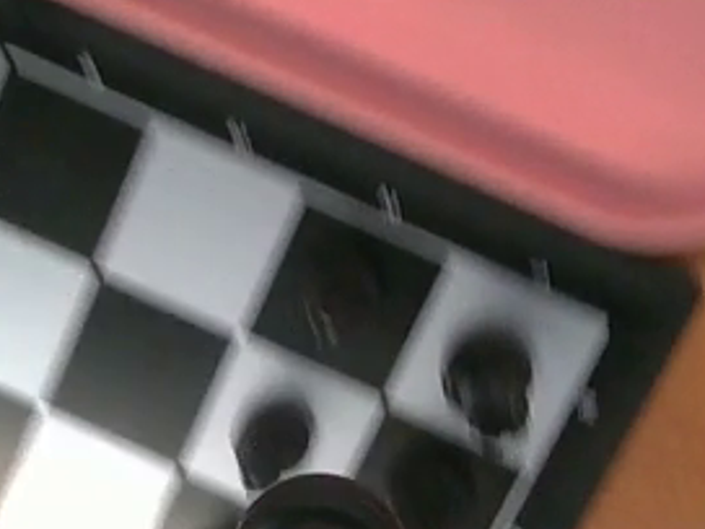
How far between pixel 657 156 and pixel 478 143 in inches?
1.45

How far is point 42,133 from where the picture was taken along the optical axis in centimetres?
19.7

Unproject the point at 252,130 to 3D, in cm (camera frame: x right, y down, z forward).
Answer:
(-1.9, -2.6, 19.5)

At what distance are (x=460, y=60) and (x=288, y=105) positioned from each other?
0.119ft

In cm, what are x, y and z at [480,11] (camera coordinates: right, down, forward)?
(2.5, -5.0, 20.2)

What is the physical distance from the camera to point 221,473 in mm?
208

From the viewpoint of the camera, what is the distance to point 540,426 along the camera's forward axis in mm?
204

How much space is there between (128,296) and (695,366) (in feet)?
0.390

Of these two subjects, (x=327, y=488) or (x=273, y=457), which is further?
(x=273, y=457)

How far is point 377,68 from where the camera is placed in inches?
8.04

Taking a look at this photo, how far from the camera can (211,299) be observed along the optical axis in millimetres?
202

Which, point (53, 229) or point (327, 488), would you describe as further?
point (53, 229)

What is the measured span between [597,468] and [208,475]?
7.8cm

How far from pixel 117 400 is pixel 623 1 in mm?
129

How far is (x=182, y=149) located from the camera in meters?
0.196

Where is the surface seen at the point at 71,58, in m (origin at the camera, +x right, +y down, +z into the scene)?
(-0.055, -0.040, 0.194)

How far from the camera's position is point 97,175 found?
198 mm

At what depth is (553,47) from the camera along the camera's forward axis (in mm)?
203

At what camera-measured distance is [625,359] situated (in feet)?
0.657

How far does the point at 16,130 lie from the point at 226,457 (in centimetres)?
7.8
